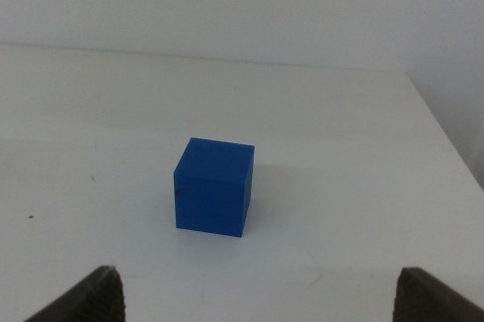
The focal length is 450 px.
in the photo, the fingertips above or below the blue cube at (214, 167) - below
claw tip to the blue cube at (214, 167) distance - 19.5 centimeters
